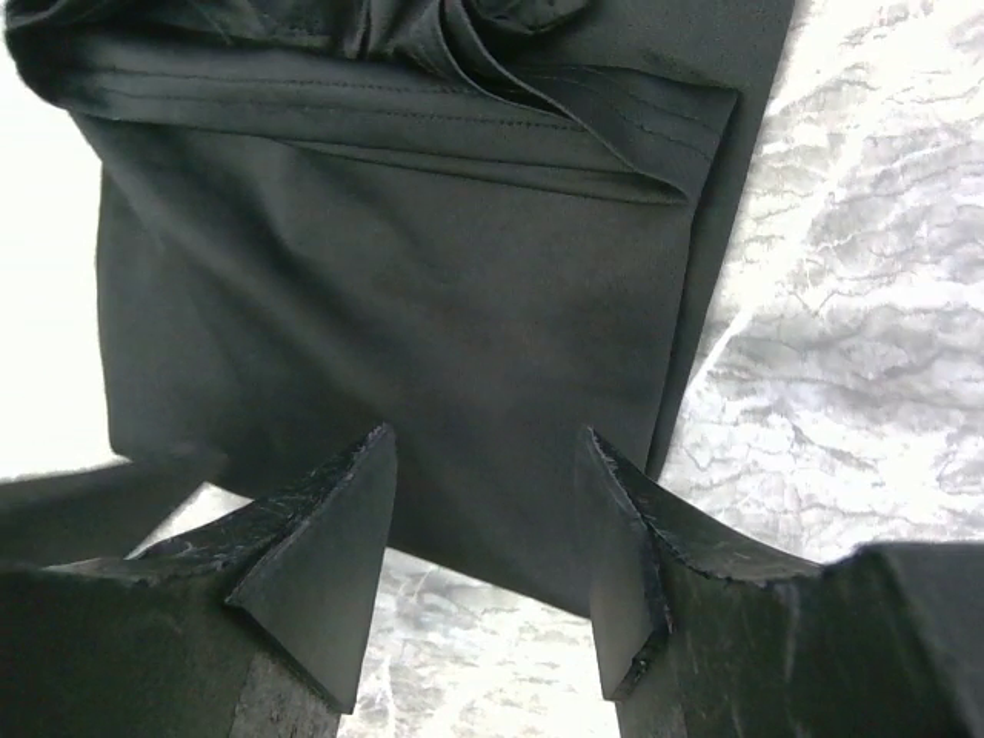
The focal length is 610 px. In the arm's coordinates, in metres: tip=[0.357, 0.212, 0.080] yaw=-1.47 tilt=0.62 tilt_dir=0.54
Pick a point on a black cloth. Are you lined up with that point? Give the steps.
Black cloth: at (438, 219)
Spot straight below the gripper: (545, 363)
Gap right in the picture ≈ -0.036 m
Gap up in the picture ≈ 0.048 m
Picture right, in the arm's axes = (cos(yaw), sin(yaw)) = (cos(-1.47), sin(-1.47)) = (0.101, -0.995)
Picture up, in the arm's axes = (-sin(yaw), cos(yaw)) = (0.995, 0.101)
Move = gap right × picture right + gap up × picture up = -0.036 × (0.101, -0.995) + 0.048 × (0.995, 0.101) = (0.044, 0.041) m
Target = tip + move = (0.357, 0.212) + (0.044, 0.041) = (0.401, 0.253) m
Distance to move = √(0.044² + 0.041²) = 0.060 m
Lined up (within 0.02 m)? 0.060 ≥ 0.02, so no
